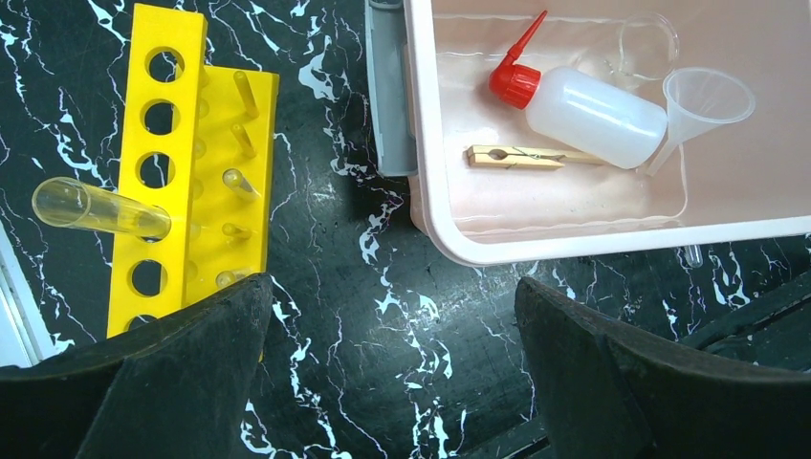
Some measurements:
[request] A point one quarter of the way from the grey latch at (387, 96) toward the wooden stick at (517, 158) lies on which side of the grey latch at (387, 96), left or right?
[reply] right
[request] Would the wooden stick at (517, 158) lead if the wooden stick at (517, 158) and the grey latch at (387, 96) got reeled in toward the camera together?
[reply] no
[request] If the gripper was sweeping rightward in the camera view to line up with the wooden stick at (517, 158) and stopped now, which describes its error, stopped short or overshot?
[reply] stopped short
